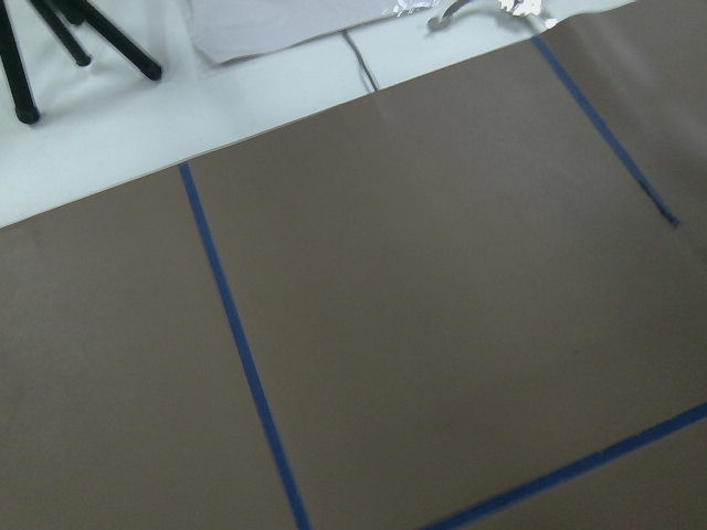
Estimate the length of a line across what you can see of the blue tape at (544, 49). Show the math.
Physical size ≈ 25.1 cm
Opposite edges: (534, 36), (676, 225)
Size in pixels = √((676 - 534)² + (225 - 36)²) = 236 px
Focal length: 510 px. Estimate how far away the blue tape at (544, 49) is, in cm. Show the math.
Distance from the camera = focal length · physical size / size in pixels = 510 · 25.1 / 236 = 54.2 cm
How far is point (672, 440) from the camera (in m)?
0.406
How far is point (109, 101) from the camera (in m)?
0.645
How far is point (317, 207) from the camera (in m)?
0.500
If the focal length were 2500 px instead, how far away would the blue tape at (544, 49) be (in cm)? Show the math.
Distance from the camera = focal length · physical size / size in pixels = 2500 · 25.1 / 236 = 265.9 cm
